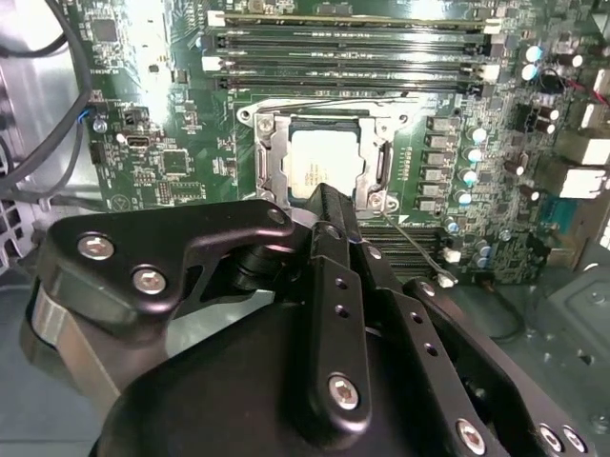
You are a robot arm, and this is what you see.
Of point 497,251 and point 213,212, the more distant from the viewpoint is point 497,251.
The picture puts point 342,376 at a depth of 6.6 centimetres.
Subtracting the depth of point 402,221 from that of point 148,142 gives -3.8 centimetres.
